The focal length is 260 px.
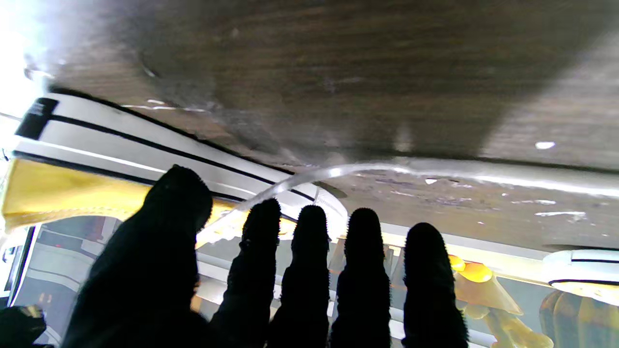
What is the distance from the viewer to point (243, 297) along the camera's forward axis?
9.0cm

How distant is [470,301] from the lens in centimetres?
39.9

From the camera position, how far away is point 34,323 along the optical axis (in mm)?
151

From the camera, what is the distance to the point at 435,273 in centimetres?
9.5
